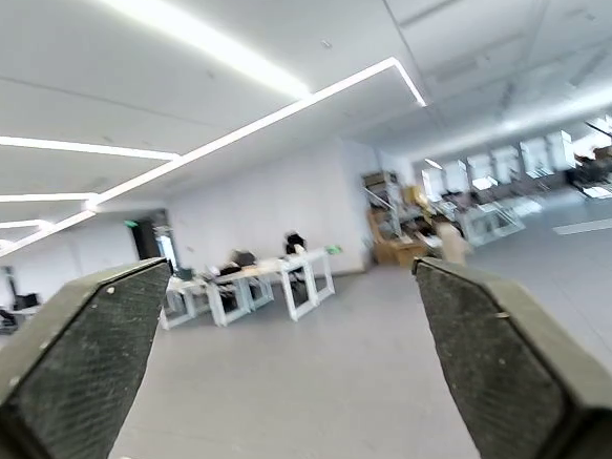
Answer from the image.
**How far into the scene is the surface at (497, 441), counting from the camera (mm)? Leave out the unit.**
60

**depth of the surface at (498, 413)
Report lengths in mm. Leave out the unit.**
60

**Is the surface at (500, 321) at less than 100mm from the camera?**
Yep

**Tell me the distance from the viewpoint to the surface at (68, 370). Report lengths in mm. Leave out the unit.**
55

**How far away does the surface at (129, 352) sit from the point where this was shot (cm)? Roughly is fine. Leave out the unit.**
7

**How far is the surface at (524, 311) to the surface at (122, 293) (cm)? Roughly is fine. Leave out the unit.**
8

